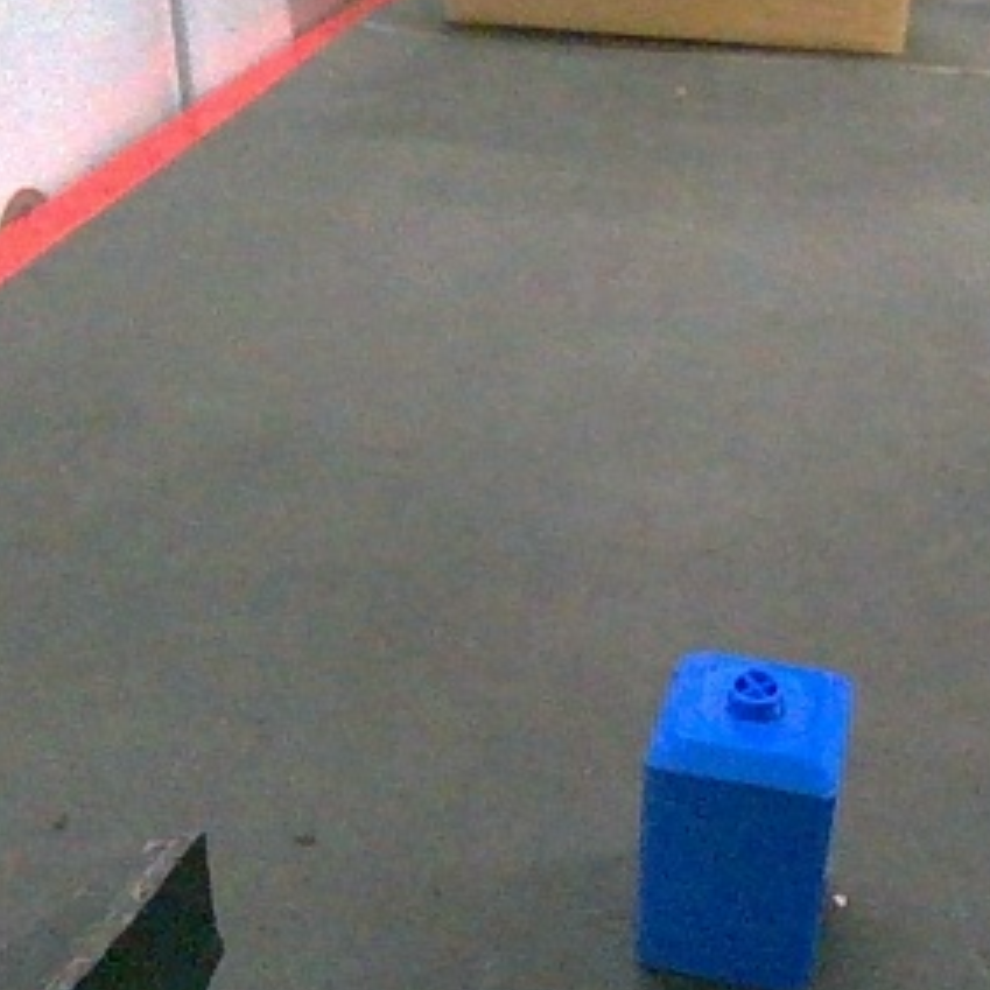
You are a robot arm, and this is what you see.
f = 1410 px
<question>Looking at the blue block at (746, 823), how wide is it?
A: 0.341 m
B: 0.174 m
C: 0.046 m
D: 0.089 m</question>
<answer>C</answer>
